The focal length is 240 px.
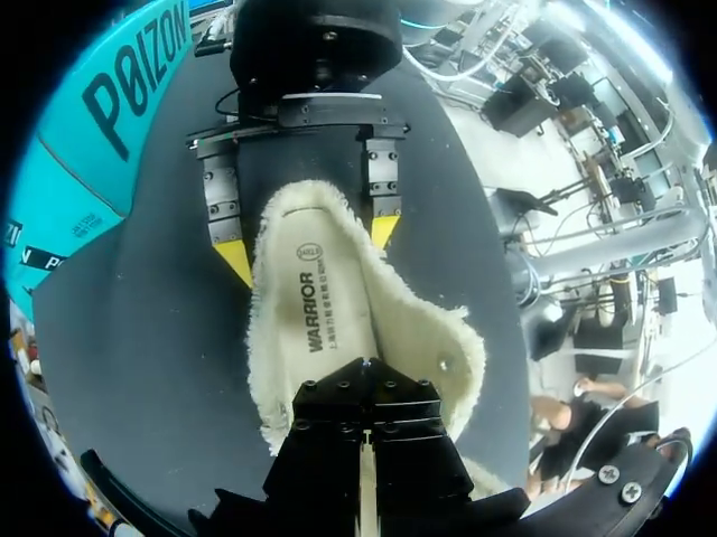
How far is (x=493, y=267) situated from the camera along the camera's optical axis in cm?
22.8

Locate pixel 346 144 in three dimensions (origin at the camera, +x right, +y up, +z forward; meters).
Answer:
(-0.018, 0.127, 0.204)

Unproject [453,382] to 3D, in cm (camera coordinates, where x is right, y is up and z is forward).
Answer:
(3.9, -4.7, 9.3)

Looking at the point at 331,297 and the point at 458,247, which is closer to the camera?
the point at 331,297

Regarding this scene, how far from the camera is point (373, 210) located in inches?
5.67

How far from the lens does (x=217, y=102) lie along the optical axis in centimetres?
17.2

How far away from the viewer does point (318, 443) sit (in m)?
0.059

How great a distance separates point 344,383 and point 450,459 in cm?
4.9

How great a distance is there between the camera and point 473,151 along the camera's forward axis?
4.382 ft

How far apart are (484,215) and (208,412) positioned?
1.078ft

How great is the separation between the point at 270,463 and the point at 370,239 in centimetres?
19.3

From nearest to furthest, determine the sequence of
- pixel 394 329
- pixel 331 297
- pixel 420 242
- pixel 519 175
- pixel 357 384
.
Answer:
pixel 357 384, pixel 394 329, pixel 331 297, pixel 420 242, pixel 519 175

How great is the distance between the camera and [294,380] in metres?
0.128

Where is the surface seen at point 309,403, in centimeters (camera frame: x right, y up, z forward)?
(-1.9, -4.4, 7.1)

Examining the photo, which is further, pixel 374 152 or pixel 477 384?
pixel 374 152

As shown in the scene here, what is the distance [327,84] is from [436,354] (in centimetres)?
14.5

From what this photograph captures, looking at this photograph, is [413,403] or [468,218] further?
[468,218]

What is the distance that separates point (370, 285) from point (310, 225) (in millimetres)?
58

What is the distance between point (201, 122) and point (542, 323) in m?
1.262

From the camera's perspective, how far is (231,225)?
0.383 ft

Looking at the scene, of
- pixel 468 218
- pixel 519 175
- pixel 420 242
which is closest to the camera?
pixel 420 242

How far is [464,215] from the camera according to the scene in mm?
228

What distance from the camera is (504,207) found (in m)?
0.850
